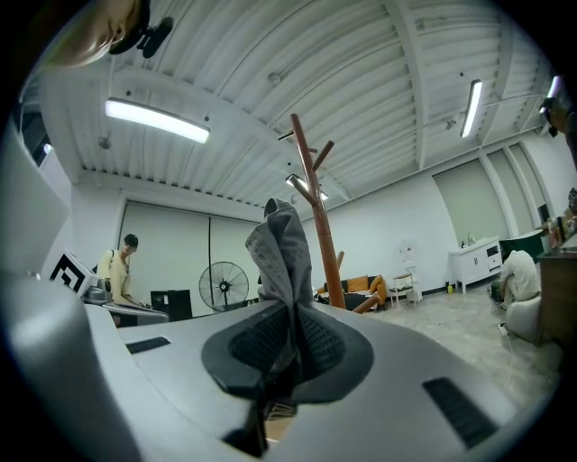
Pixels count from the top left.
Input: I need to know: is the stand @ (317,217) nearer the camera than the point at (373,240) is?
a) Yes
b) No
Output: a)
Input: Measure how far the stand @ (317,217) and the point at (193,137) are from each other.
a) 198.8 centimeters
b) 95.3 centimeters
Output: a)
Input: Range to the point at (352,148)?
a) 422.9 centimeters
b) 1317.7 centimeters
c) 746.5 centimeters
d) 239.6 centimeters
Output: d)
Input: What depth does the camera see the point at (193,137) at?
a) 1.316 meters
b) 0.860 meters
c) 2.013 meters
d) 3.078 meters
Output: a)
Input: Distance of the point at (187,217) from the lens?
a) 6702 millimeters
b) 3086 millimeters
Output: b)
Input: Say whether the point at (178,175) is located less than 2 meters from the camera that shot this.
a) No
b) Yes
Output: a)
